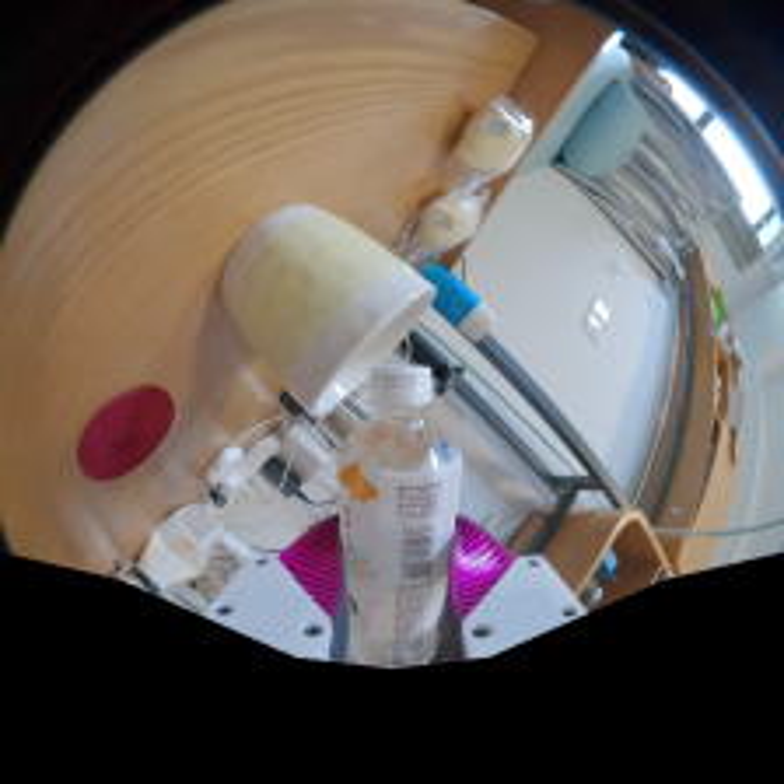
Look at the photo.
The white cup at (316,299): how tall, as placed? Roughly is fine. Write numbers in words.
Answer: Eighty-four millimetres
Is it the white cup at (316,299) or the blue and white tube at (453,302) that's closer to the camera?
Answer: The white cup
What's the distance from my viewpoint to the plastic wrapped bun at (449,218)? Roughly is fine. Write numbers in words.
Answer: Two hundred thirty-six millimetres
